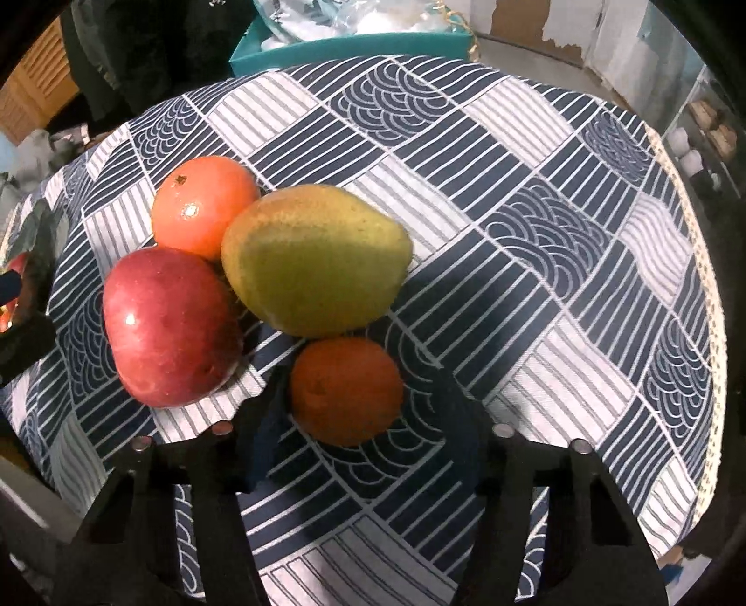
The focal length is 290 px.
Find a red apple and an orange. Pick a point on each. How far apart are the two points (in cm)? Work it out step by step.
Red apple: pixel (169, 314), depth ~ 8.7 cm
Orange: pixel (345, 382), depth ~ 9.7 cm
Offset across the image ~ 6.8 cm
Depth offset = 9.7 - 8.7 = 1.0 cm
Distance = sqrt(offset across the image**2 + depth offset**2) = sqrt(6.8**2 + 1.0**2) = 6.9 cm
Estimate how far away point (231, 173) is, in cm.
12.6
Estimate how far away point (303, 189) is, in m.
0.103
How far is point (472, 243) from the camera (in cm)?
15.2
